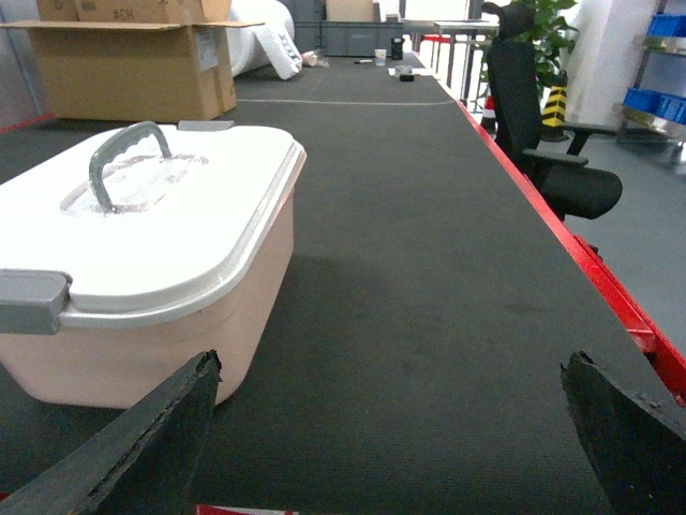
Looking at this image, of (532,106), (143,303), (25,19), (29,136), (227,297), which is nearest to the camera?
(143,303)

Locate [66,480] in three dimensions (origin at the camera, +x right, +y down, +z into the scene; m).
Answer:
(-0.041, 0.030, 0.061)

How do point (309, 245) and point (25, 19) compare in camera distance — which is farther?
point (25, 19)

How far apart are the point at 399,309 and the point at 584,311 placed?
0.208 metres

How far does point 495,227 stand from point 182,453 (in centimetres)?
64.8

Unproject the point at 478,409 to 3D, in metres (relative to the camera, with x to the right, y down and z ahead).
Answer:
(0.108, 0.121, 0.364)

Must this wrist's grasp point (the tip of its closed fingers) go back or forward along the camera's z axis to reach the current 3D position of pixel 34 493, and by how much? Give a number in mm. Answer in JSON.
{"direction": "back", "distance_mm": 42}

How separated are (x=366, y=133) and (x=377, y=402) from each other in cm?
90.3

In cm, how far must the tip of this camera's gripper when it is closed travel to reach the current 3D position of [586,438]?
4.4

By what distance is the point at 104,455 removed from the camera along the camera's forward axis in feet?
0.215

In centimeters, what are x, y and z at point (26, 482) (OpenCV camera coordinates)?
(-23.7, 15.7, 31.2)

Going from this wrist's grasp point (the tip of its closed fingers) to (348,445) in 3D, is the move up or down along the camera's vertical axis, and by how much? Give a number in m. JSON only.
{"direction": "down", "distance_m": 0.118}

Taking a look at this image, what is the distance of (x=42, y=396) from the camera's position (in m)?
0.344

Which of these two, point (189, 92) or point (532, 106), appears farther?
point (532, 106)

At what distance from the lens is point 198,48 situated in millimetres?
1132

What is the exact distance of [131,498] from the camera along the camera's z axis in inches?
2.57

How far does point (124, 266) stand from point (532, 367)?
0.354 meters

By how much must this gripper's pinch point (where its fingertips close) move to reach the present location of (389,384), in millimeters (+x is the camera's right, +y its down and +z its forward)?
(25, 83, 285)

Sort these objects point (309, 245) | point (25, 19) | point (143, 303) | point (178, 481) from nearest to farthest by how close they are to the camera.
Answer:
1. point (178, 481)
2. point (143, 303)
3. point (309, 245)
4. point (25, 19)

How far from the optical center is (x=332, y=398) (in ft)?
1.224

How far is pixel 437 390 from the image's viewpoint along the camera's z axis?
1.251ft

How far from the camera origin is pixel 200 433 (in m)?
0.089

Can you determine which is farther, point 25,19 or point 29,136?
point 25,19

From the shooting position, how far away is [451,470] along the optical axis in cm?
32.3

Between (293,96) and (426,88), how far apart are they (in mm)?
563

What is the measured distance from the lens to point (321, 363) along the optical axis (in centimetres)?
40.7

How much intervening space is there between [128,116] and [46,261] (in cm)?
113.4
